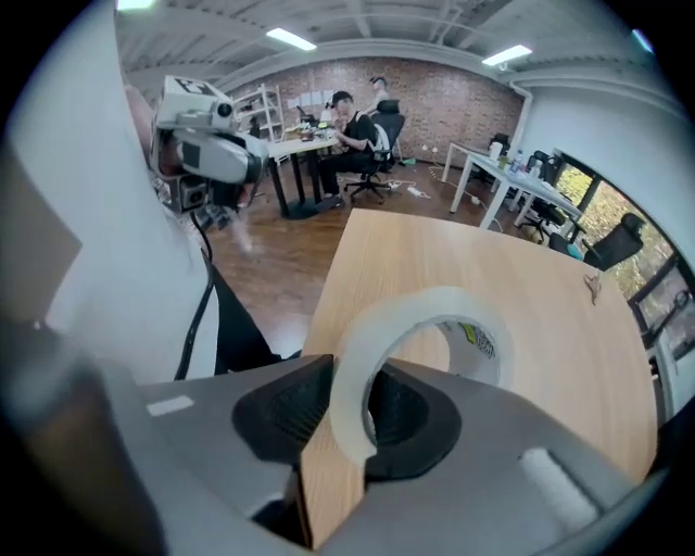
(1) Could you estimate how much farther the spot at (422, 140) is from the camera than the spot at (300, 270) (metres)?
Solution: 1.59m
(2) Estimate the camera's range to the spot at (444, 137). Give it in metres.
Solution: 2.65m
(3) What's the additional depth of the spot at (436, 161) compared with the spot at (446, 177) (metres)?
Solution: 0.48m
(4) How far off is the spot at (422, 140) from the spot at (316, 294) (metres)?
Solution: 4.04m
